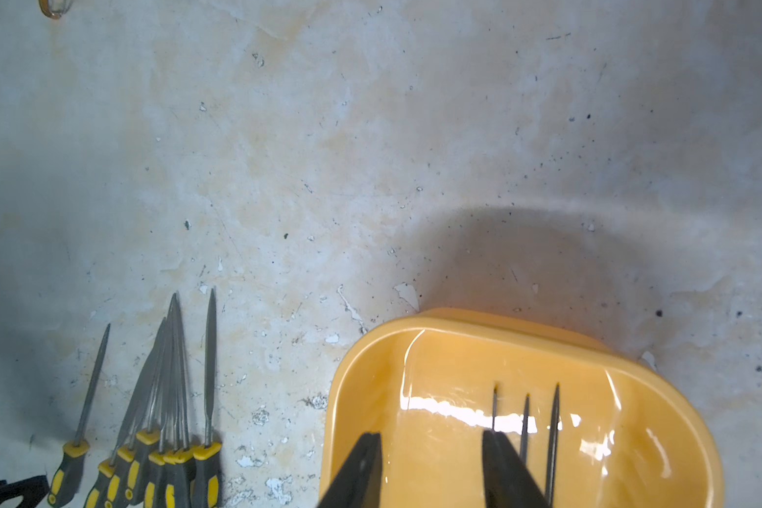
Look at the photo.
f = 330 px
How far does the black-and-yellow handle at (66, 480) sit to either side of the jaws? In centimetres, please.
left: 32.2 centimetres
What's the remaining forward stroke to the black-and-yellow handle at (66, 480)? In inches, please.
4.7 inches
